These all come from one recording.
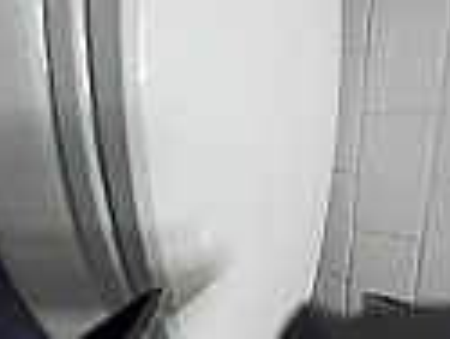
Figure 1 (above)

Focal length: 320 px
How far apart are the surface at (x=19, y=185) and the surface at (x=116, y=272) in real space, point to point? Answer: It comes to 0.058m.
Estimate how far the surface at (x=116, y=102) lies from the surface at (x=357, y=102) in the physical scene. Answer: Estimated: 0.398m.
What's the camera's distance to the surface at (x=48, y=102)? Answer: Its depth is about 0.124m.
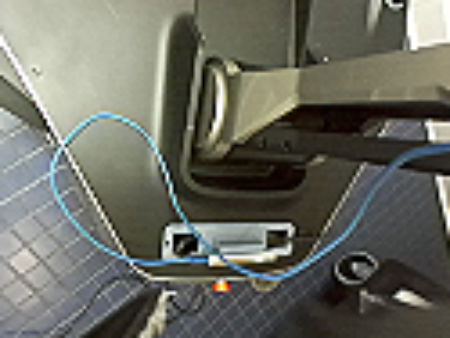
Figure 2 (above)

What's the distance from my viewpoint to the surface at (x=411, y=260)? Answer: The surface at (x=411, y=260) sits about 1.220m away.
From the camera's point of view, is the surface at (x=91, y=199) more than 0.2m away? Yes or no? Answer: yes
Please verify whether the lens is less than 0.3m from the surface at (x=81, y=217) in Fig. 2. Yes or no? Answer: no
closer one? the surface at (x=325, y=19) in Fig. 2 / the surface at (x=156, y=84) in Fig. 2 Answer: The surface at (x=156, y=84) in Fig. 2 is closest.
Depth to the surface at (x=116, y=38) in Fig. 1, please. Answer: The surface at (x=116, y=38) in Fig. 1 sits about 0.114m away.
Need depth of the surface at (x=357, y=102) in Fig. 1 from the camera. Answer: Roughly 0.447m.
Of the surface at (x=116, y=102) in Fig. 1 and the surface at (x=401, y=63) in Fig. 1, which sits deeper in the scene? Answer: The surface at (x=401, y=63) in Fig. 1 is further away.
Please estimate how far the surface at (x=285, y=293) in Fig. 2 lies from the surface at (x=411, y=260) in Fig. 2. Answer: Close to 0.588m.
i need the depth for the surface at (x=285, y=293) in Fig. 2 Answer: The depth is 0.919m.
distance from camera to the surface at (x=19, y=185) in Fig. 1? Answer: That's 0.137m.
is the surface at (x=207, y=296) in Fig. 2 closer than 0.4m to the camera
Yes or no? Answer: no
